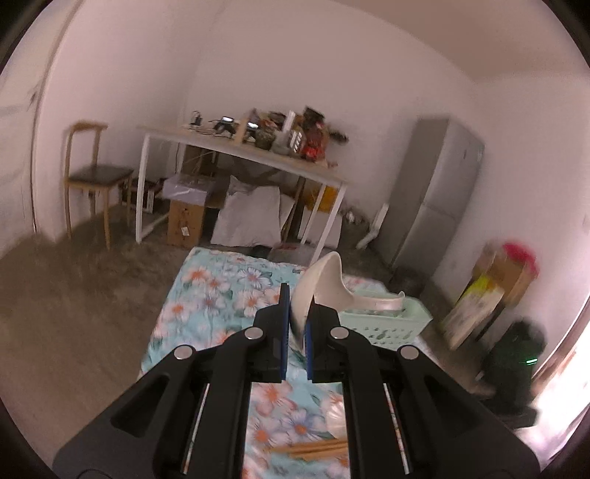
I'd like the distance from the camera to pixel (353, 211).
About 7.5 feet.
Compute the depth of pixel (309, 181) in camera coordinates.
About 7.3 feet.
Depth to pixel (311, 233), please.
About 6.5 feet.
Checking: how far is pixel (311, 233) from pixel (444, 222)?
About 4.4 feet.
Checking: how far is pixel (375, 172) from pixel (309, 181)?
About 2.4 feet.
